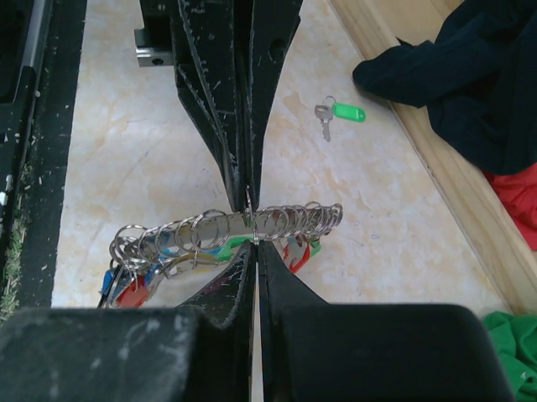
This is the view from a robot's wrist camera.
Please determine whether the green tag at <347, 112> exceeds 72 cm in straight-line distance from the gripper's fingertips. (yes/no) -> no
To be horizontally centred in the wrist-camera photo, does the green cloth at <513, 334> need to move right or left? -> left
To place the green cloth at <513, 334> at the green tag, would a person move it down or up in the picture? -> up
